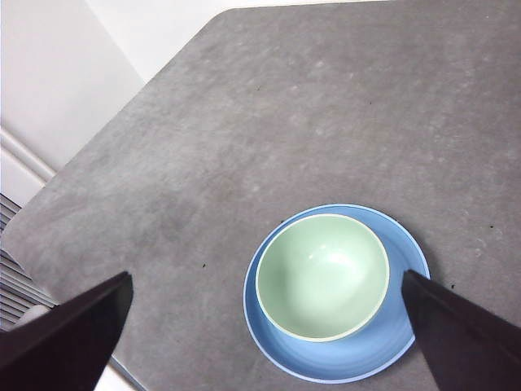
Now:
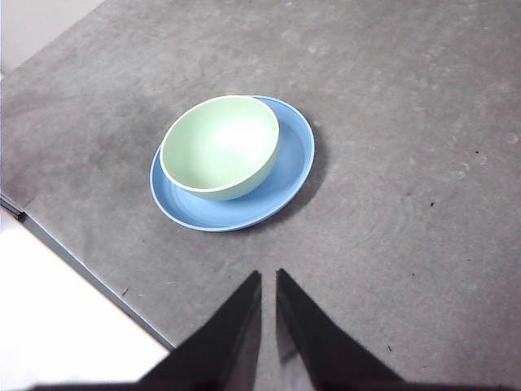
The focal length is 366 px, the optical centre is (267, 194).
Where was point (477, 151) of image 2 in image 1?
[491, 226]
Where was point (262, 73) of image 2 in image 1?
[275, 159]
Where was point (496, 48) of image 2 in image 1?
[499, 113]
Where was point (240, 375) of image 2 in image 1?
on the gripper
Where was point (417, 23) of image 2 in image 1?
[416, 95]
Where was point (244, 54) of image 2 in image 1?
[257, 141]
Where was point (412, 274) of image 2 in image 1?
hidden
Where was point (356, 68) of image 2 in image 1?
[363, 146]
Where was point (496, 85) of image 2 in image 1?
[503, 153]
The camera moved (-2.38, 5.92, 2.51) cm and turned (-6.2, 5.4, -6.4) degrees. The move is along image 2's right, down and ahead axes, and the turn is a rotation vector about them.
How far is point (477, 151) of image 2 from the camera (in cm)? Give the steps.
In image 1: (491, 226)
Lens distortion: small
Corrected for the turn = (491, 226) rotated by (6.2, -5.4, 6.4) degrees = (442, 207)
Parallax in y = 207 - 151 = 56 px
Pixels from centre = 207 - 194 = 13 px
Depth = (focal length * move down - pixels from centre * move ahead) / parallax = (366 * 5.92 - 13 * 2.51) / 56 = (2166.72 - 32.63) / 56 = 2134.09 / 56 = 38.1 cm
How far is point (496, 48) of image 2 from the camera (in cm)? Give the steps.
In image 1: (499, 113)
Lens distortion: small
Corrected for the turn = (499, 113) rotated by (6.2, -5.4, 6.4) degrees = (468, 100)
Parallax in y = 100 - 48 = 52 px
Pixels from centre = 100 - 194 = -94 px
Depth = (focal length * move down - pixels from centre * move ahead) / parallax = (366 * 5.92 - (-94) * 2.51) / 52 = (2166.72 - (-235.94)) / 52 = 2402.66 / 52 = 46.2 cm
